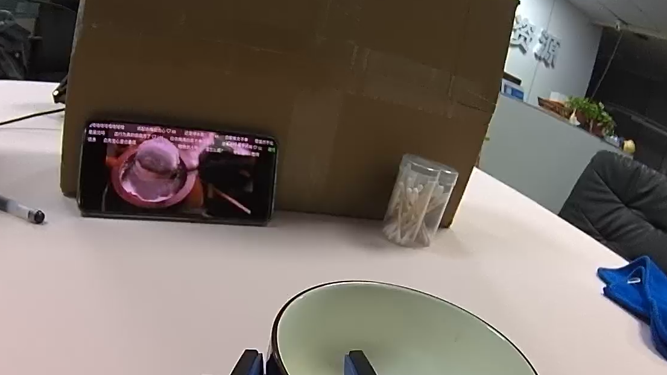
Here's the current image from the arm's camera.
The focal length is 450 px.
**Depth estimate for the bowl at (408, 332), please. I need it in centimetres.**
19.9 cm

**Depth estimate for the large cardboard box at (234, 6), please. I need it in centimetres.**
31.6 cm

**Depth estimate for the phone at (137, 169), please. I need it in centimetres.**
33.1 cm

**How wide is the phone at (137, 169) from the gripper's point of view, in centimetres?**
7.5 cm

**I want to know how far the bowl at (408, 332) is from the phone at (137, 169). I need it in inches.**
9.6 in

